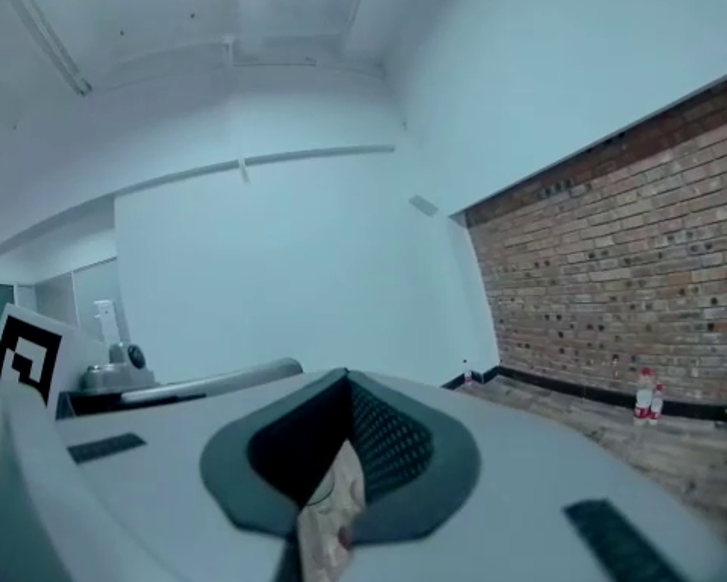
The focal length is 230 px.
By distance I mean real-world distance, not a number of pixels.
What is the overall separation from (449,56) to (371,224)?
1246 millimetres

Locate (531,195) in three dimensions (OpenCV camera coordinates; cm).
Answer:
(96.6, -52.0, 108.2)

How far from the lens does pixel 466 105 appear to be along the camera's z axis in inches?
42.18

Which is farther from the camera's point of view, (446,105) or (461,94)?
(446,105)

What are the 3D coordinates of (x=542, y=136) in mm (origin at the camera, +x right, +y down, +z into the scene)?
(860, -704, 790)

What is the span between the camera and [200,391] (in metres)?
0.100

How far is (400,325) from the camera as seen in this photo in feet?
5.204

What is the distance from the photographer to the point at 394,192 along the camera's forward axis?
62.54 inches

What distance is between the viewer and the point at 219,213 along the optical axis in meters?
1.221

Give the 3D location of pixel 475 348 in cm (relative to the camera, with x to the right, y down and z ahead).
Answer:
(83.4, 44.5, 164.0)

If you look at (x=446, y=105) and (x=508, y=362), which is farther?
(x=508, y=362)

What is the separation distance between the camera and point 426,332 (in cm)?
165.3

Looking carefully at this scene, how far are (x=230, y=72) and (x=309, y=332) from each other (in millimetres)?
2059

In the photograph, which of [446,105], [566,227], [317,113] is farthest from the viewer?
[317,113]

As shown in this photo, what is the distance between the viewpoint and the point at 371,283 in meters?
1.525

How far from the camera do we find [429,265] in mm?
1671

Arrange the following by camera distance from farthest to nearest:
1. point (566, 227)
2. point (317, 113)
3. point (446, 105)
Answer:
1. point (317, 113)
2. point (446, 105)
3. point (566, 227)

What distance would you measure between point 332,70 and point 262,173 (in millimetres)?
1148

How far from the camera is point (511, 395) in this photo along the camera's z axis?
4.548 ft

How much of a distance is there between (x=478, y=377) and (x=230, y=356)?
1747 mm

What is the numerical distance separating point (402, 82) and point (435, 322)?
194.9cm

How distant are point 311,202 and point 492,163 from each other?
3.725ft
